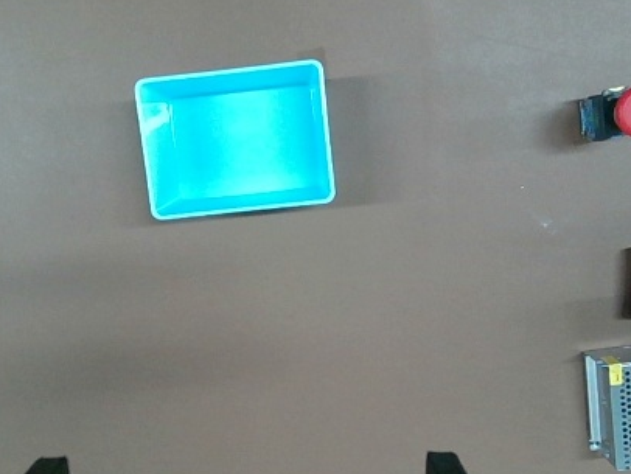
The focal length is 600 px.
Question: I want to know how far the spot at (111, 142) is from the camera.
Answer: About 0.528 metres.

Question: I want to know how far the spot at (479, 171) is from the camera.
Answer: About 0.535 metres.

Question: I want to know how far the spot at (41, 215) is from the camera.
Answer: About 0.535 metres.

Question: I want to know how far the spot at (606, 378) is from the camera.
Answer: About 0.525 metres.

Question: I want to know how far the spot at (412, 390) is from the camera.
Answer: About 0.560 metres.

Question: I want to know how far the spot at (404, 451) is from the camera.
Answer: About 0.568 metres.

